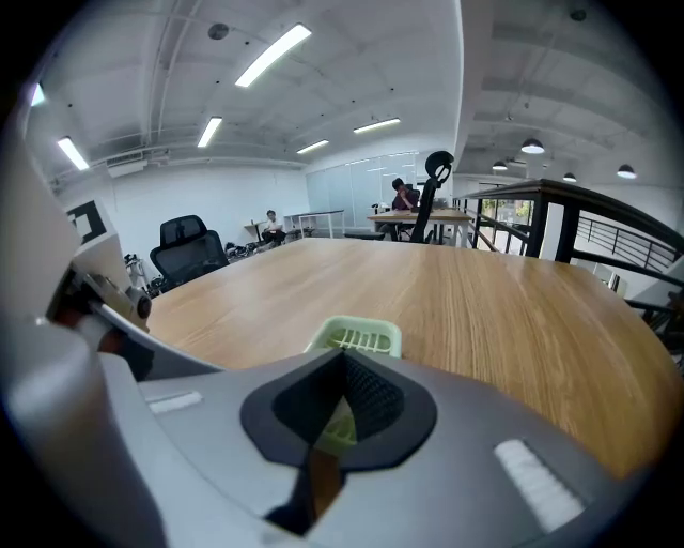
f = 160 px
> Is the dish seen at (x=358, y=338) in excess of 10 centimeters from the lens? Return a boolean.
true
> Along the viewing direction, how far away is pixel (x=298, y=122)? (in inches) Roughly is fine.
141 inches
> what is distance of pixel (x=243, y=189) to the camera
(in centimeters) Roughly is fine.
425 centimeters
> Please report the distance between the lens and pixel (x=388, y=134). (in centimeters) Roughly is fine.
389 centimeters
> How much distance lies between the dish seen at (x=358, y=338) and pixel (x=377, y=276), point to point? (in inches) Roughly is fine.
7 inches
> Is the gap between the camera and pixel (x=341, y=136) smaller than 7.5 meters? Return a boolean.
true
